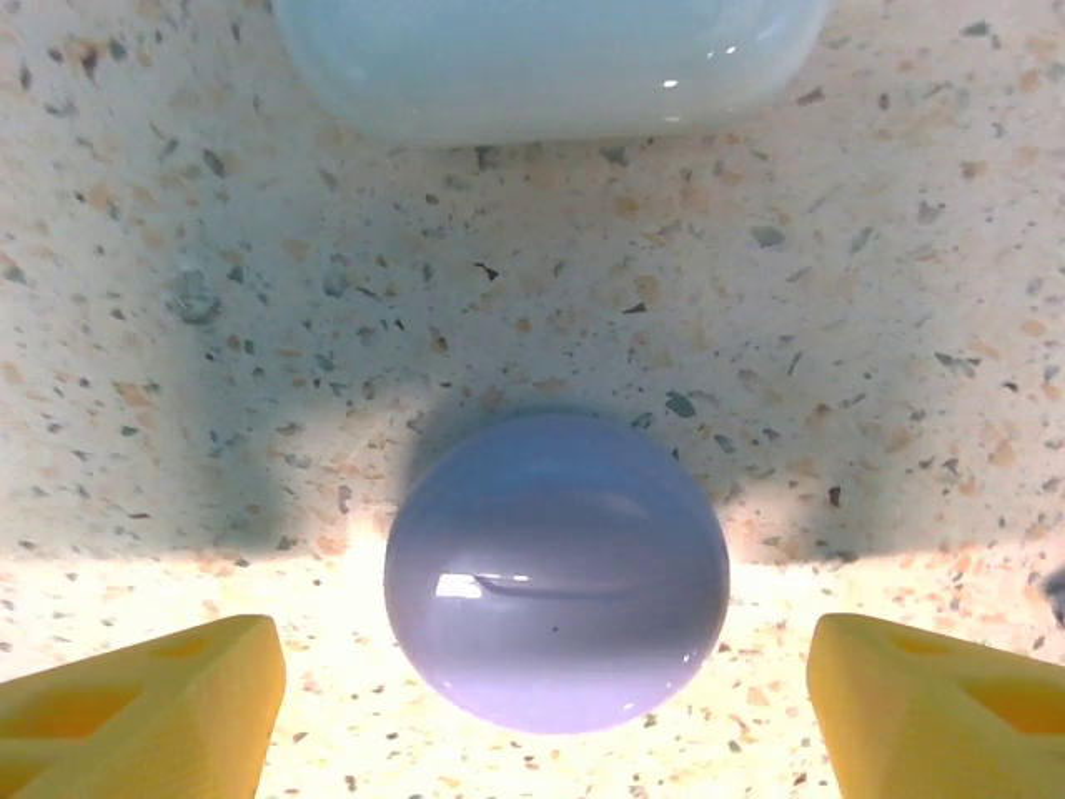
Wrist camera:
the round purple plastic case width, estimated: 4.9 cm
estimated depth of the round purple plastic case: 8.8 cm
